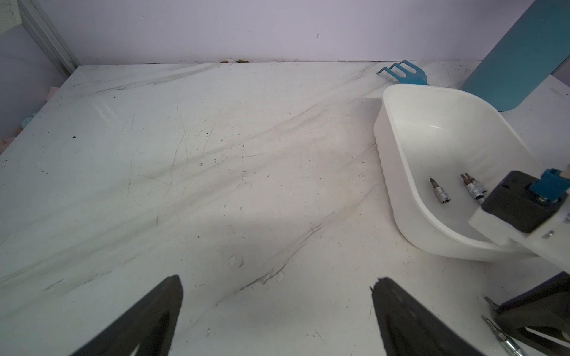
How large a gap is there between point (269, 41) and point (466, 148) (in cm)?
41.9

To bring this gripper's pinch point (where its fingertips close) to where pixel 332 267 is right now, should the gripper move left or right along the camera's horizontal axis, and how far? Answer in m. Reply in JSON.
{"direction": "right", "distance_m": 0.058}

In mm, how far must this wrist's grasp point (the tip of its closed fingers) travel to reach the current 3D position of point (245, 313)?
132

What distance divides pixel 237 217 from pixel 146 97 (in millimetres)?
307

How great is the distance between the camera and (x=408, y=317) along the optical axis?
0.248ft

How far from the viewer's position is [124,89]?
0.40m

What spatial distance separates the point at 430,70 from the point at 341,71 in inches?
8.70

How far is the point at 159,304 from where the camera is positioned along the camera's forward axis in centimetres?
7.8

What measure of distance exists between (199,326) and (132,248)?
4.47 inches

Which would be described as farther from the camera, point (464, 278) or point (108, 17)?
point (108, 17)

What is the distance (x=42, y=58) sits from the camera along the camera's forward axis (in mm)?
403

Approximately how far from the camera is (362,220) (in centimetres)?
25.6

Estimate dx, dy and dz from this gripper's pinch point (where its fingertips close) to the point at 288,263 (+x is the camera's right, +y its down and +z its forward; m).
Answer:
(0.008, 0.043, 0.129)

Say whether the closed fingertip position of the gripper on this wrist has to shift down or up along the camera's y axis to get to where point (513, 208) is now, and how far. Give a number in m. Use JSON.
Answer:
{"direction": "up", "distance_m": 0.027}

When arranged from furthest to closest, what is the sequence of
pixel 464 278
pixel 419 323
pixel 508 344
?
pixel 464 278, pixel 508 344, pixel 419 323

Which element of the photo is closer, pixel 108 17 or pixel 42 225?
pixel 42 225

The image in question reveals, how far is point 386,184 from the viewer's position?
278mm

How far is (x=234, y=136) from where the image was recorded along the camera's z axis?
333mm

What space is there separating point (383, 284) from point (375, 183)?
216 millimetres

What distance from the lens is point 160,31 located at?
0.41 metres

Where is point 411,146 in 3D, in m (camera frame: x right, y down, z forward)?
(0.215, -0.043, 0.329)

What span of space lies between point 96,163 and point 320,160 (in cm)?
33.1

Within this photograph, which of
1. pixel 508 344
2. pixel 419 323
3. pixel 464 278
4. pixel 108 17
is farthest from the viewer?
pixel 108 17

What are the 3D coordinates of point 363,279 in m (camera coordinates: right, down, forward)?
(0.090, 0.107, 0.217)

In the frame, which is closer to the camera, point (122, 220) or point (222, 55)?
point (122, 220)

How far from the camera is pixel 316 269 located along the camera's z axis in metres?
0.22

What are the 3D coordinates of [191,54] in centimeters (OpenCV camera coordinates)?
(-20.0, -25.5, 45.3)
